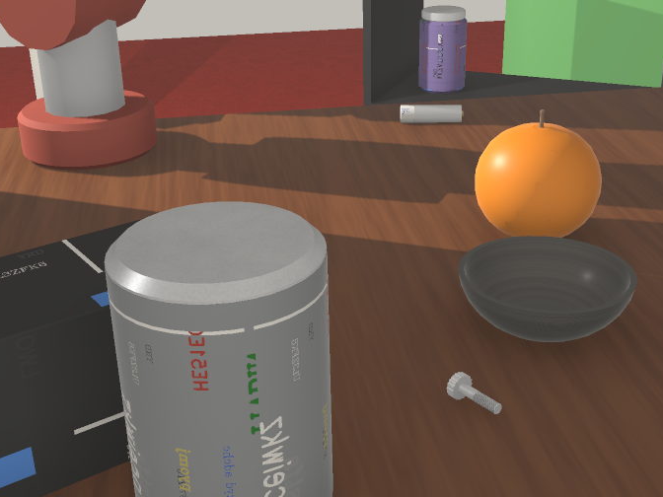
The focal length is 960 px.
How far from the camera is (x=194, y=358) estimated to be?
0.295 metres

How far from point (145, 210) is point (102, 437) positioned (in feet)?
0.903

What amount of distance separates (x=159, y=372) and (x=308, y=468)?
6.6 cm

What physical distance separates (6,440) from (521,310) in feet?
0.749

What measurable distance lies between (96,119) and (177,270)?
43.2 centimetres

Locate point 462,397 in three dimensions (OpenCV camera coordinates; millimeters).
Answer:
(58, 66, 424)

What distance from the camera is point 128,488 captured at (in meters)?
0.373

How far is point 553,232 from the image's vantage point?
550 mm

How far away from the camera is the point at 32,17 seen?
26.24 inches

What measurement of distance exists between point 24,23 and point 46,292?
1.201 feet

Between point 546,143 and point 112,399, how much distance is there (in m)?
0.291

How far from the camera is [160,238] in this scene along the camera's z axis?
32.0cm

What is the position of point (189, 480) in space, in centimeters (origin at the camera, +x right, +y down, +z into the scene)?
(-4.7, 7.7, 31.7)

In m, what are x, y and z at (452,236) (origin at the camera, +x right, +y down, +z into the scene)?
(0.074, -0.008, 0.583)

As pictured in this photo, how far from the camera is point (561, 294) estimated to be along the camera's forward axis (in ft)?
1.643

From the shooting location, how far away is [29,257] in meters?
0.397

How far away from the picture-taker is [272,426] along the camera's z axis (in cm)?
31.2

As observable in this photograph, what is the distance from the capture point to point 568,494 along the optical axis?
36.5cm
